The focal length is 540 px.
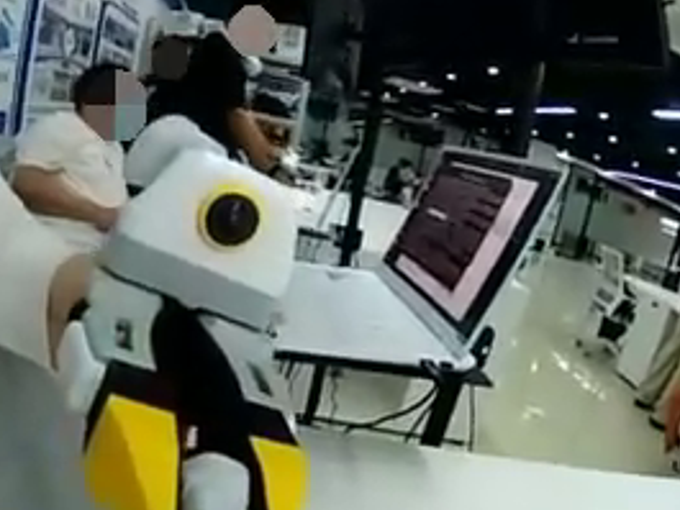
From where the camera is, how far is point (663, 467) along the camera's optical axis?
7.801 ft

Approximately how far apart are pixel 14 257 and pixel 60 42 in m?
2.826

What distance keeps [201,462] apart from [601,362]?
14.612 feet

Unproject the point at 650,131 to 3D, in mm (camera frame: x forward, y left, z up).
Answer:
(4770, -3196, 1359)

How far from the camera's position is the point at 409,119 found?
4.296 metres

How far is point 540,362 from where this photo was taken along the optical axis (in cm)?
355.4

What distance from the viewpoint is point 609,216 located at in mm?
4942

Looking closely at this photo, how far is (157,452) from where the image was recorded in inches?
5.26

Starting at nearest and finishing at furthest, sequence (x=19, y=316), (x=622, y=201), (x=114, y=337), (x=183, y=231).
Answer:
(x=114, y=337)
(x=183, y=231)
(x=19, y=316)
(x=622, y=201)

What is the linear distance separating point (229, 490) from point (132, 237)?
10.7cm

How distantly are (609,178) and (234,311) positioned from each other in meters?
5.531

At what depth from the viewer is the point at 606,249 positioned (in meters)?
4.158

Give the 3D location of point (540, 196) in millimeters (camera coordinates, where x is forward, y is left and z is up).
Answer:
(580, -227, 72)

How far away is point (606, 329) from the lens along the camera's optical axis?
4015 mm

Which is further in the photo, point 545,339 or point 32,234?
point 545,339

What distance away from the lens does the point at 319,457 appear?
60.2cm

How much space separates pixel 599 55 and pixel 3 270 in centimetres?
53.1

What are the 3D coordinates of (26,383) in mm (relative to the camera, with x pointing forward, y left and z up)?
(301, 202, -79)

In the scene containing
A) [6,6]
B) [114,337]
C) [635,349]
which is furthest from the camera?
[635,349]

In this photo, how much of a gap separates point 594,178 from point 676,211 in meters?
0.953

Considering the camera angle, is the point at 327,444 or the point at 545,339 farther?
the point at 545,339

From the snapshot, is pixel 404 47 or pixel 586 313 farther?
pixel 586 313

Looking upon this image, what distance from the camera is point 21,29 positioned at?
2.085 metres
